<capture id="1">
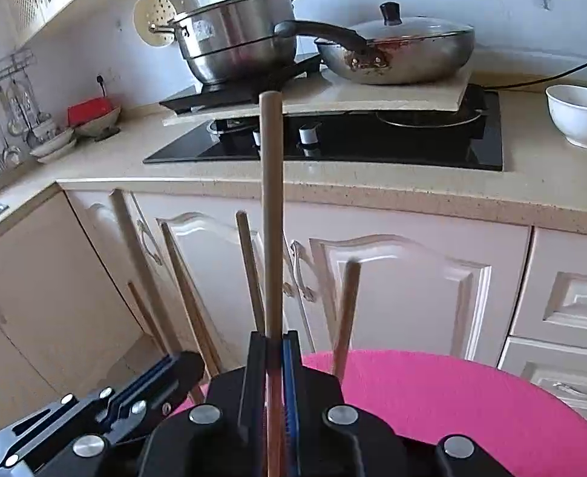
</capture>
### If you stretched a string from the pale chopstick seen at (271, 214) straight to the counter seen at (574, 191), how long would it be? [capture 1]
roughly 0.471 meters

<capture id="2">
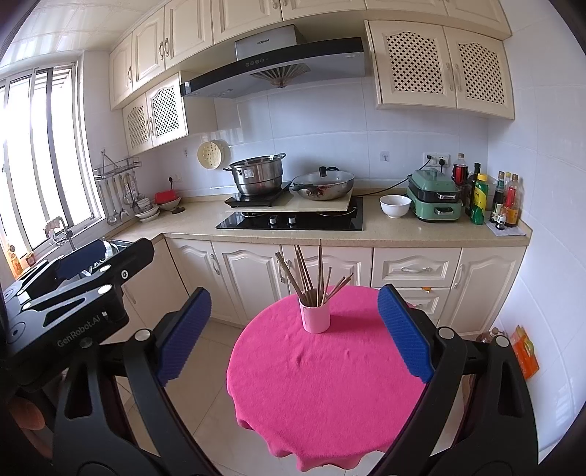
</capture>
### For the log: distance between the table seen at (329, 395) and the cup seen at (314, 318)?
It comes to 0.216 meters.

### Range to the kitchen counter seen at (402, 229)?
0.893 meters from the camera.

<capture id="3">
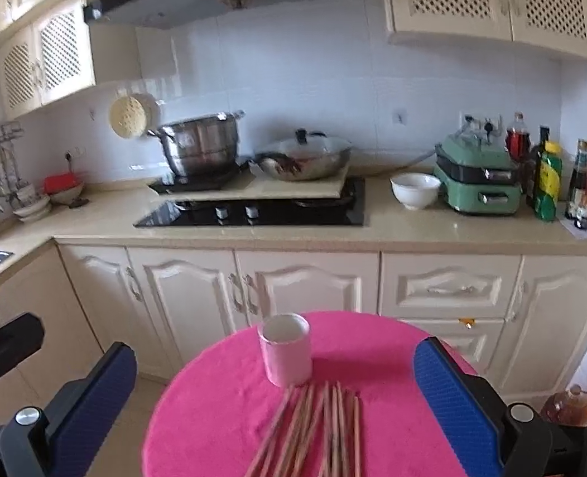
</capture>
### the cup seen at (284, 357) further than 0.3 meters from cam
yes

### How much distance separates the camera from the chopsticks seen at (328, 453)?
I'd estimate 0.419 meters.

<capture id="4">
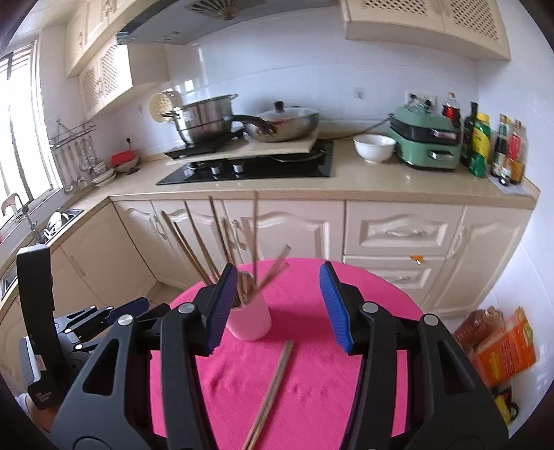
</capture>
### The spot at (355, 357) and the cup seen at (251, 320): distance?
~0.178 meters

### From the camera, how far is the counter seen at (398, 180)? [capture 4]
The depth is 0.567 meters.

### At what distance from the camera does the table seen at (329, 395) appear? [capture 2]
0.398 meters, roughly.

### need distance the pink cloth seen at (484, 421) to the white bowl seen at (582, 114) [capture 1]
Close to 0.468 meters.

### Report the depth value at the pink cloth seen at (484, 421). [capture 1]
0.278 meters or so.

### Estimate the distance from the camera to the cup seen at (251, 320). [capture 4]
That's 0.297 meters.

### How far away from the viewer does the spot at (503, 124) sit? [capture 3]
1.118 meters or so.

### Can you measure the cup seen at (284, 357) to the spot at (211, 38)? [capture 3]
1.292 meters

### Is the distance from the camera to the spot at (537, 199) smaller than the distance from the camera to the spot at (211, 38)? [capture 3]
yes

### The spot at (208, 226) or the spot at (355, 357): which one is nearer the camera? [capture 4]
The spot at (355, 357) sits closer.

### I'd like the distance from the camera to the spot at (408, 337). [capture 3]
About 0.635 meters from the camera.

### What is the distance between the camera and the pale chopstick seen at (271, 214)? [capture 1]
Estimated at 0.110 meters.

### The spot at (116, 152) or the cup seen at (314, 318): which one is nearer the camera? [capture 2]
The cup seen at (314, 318) is closest.

